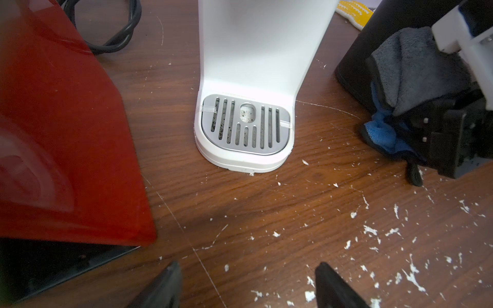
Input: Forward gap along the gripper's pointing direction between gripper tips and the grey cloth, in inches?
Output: around 5.8 inches
